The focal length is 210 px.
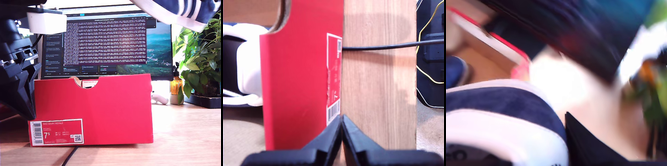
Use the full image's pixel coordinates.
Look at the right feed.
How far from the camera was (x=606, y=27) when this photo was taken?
0.32 metres

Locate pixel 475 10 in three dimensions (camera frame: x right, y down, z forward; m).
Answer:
(-0.233, -0.210, 0.590)

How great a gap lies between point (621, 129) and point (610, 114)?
0.04 metres

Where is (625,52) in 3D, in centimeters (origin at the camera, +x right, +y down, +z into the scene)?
(10.9, -4.9, 33.3)

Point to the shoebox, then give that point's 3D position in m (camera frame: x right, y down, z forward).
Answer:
[492,39], at (-0.125, -0.086, 0.403)

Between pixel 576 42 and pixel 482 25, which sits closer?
pixel 576 42

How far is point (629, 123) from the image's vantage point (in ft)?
1.49

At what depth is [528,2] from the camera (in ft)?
1.19

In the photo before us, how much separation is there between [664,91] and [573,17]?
0.19 meters

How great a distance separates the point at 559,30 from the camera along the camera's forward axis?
14.37 inches

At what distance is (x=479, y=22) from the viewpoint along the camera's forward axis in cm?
56.7

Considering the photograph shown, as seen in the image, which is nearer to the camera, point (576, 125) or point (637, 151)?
point (576, 125)

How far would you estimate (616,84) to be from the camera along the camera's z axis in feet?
1.64

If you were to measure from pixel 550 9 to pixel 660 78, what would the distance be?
22.3 cm

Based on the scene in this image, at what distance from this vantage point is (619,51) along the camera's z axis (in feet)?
1.10

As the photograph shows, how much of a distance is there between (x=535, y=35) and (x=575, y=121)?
321mm

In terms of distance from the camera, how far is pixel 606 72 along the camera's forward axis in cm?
37.2

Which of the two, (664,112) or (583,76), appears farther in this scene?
(583,76)
